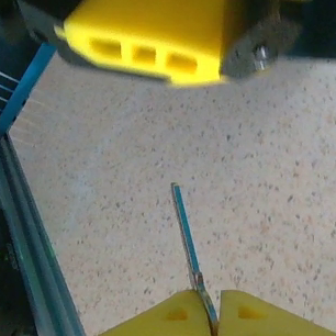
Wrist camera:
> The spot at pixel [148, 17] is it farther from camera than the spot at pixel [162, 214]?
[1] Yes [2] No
[2] No
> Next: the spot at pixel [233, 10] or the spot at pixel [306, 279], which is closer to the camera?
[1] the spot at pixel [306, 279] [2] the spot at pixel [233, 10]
[2] the spot at pixel [233, 10]
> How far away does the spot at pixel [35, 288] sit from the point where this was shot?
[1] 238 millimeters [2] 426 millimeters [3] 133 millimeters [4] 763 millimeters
[2] 426 millimeters
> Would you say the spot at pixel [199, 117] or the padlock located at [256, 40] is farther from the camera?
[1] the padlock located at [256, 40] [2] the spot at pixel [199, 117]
[2] the spot at pixel [199, 117]
